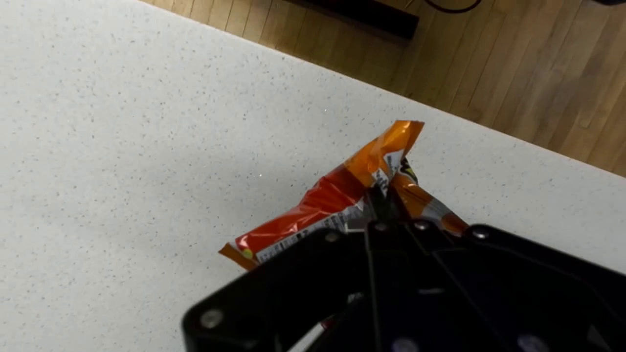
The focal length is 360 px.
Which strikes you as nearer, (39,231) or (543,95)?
(39,231)

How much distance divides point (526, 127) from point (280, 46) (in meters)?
0.937

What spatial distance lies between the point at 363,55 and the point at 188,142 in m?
0.956

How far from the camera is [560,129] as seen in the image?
1325 millimetres

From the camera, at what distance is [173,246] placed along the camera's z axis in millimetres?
414

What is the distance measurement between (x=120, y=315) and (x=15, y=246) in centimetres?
13.8

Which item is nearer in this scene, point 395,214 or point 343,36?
point 395,214

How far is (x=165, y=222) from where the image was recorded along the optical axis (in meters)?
0.407

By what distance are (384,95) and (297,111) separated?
0.097 m

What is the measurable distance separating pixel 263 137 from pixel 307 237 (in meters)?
0.286

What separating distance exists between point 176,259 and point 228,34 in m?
0.259

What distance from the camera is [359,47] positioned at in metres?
1.213

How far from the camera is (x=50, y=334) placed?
0.427 m

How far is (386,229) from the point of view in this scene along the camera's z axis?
0.400ft

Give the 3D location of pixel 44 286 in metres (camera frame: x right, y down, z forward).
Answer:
(-0.315, 0.133, 0.413)

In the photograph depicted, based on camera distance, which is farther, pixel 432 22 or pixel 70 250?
pixel 432 22

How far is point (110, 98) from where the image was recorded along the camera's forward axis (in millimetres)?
373

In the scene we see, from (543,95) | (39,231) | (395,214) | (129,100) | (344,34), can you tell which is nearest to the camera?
(395,214)

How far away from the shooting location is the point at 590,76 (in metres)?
1.289

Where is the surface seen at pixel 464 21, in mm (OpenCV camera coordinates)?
(506, -514, 1217)

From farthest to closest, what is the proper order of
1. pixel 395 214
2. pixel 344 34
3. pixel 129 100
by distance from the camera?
1. pixel 344 34
2. pixel 129 100
3. pixel 395 214

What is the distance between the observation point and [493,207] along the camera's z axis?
1.416 feet

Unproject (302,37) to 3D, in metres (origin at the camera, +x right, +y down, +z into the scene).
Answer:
(-0.046, -0.451, 1.195)
